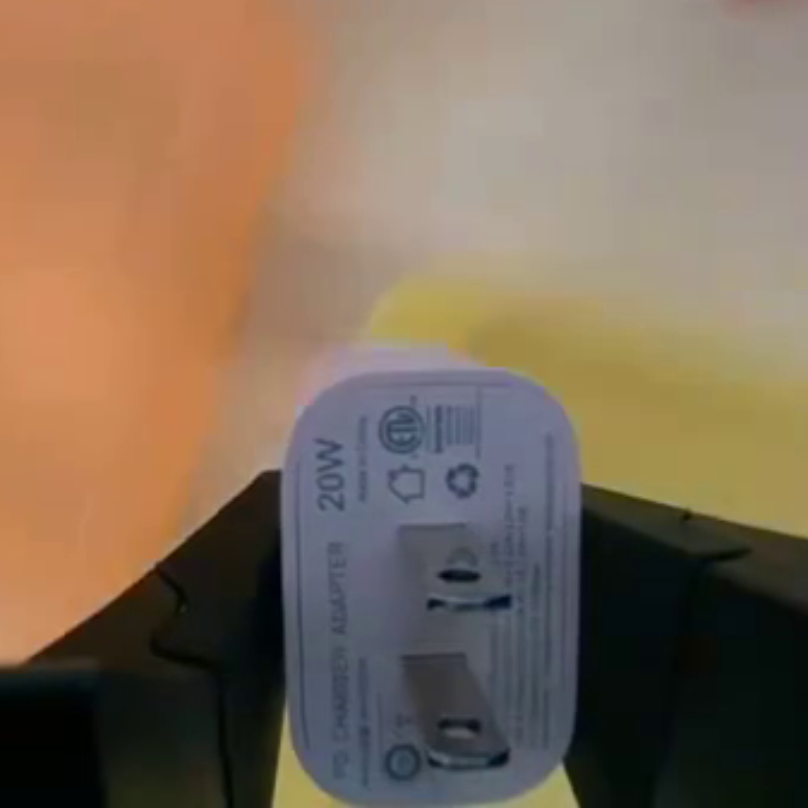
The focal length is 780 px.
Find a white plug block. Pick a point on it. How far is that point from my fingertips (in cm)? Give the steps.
Where the fingertips would meet: pixel (403, 507), depth ≈ 10.9 cm
White plug block: pixel (432, 461), depth ≈ 7.6 cm
Forward = object depth − fingertip depth = 7.6 − 10.9 = -3.3 cm
Right of the fingertips ≈ 0.0 cm
Down from the fingertips ≈ -1.0 cm
Straight-line distance = √(forward² + right² + down²) = √((-3.3)² + 0.0² + (-1.0)²) = 3.4 cm
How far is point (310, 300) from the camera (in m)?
0.251
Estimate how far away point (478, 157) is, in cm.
22.8
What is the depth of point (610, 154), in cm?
21.5
